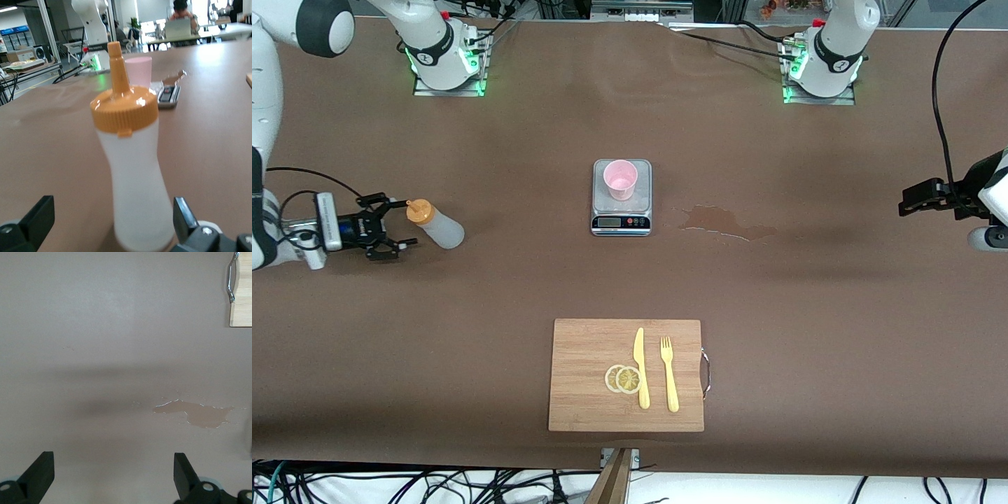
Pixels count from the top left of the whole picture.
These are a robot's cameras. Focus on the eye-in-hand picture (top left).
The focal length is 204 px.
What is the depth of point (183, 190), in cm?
27.2
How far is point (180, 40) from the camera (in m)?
2.481
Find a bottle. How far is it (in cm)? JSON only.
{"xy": [130, 168], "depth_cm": 13.3}
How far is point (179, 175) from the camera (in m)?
0.300
